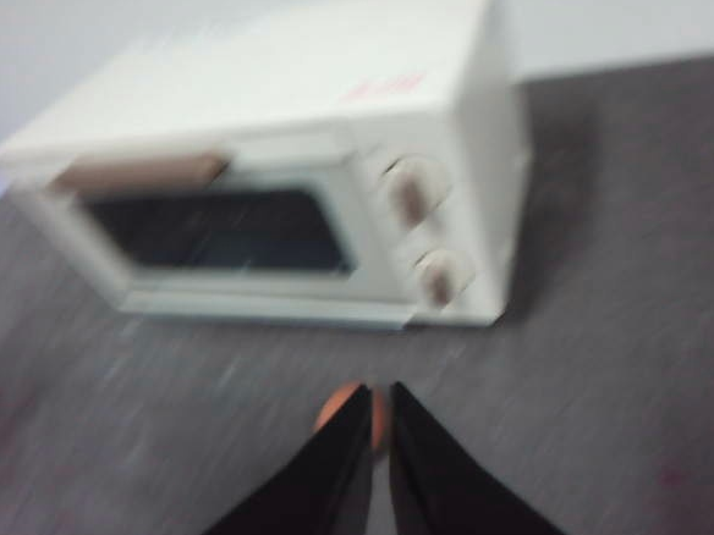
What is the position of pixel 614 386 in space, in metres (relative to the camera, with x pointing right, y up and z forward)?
(0.168, -0.078, 0.354)

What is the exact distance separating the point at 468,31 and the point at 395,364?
23.8 centimetres

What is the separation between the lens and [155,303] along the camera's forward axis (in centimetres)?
53.2

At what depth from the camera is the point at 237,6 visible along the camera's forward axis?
738mm

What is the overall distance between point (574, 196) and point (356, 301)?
0.230m

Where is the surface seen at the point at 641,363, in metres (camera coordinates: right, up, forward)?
(0.188, -0.064, 0.360)

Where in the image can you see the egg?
(333, 404)

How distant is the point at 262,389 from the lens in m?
0.445

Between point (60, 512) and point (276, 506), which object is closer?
point (276, 506)

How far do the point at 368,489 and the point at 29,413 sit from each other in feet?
1.648

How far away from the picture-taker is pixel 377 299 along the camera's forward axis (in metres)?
0.416

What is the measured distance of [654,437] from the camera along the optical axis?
1.061 feet

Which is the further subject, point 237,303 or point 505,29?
point 237,303

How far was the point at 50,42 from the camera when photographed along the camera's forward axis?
33.53 inches

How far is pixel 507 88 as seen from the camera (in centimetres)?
41.9

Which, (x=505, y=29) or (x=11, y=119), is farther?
(x=11, y=119)

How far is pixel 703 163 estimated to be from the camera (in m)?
0.477

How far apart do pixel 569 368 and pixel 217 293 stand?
0.979ft
